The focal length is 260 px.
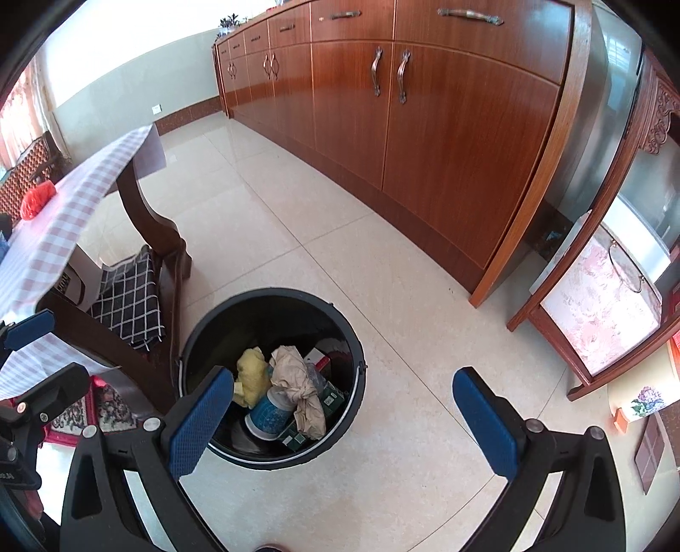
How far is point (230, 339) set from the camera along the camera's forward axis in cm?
38.4

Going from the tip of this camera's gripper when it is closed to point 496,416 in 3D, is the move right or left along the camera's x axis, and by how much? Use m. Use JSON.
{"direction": "right", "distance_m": 0.050}

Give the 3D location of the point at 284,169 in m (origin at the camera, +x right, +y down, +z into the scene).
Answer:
(-0.257, -0.552, 1.052)

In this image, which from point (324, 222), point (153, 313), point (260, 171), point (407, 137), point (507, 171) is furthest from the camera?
point (260, 171)

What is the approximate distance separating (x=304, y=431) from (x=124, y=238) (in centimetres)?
112.6

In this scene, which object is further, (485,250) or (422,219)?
(422,219)

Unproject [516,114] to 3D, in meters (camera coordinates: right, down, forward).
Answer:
(0.298, -0.307, 0.294)

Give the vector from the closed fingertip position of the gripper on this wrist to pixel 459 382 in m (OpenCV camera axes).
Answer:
(0.049, 0.002, -0.030)

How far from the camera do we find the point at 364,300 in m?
0.645

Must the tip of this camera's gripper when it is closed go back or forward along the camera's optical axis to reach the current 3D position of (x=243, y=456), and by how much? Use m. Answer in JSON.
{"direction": "forward", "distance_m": 0.102}

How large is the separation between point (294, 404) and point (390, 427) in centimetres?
20.8

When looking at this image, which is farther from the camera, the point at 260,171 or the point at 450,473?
the point at 260,171

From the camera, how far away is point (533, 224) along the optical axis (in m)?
0.430

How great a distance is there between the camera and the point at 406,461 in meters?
0.423

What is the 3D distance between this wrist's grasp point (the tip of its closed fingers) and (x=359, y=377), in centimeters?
16.8

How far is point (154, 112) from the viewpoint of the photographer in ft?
5.133

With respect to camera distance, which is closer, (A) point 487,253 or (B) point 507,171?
(B) point 507,171

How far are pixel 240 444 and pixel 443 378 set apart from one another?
42.7cm

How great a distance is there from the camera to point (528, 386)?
49.2 cm

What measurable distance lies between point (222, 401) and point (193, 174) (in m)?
1.420

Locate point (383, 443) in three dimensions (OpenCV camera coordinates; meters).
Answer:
(0.081, 0.296, 0.447)

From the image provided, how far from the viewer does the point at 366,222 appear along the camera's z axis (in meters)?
0.817

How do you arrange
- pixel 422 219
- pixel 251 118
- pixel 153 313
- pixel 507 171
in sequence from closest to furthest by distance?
pixel 507 171, pixel 153 313, pixel 422 219, pixel 251 118

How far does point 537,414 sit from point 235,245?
0.977 m

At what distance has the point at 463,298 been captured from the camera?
64.5 centimetres

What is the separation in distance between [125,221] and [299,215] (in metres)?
0.938

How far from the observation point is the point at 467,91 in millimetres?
341
